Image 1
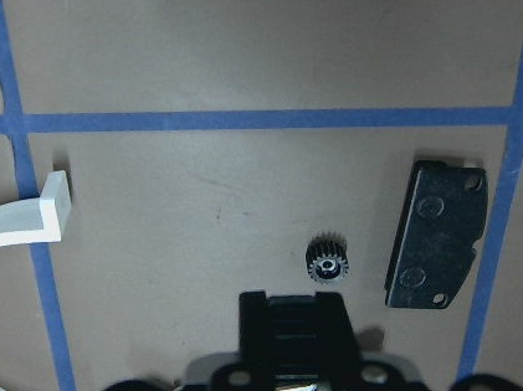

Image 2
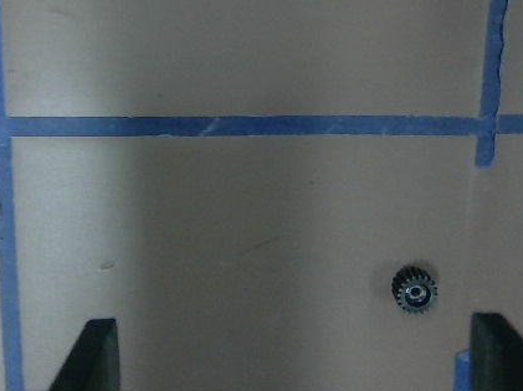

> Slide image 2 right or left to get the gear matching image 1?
left
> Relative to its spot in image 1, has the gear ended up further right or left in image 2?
right
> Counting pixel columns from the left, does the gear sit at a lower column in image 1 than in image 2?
yes
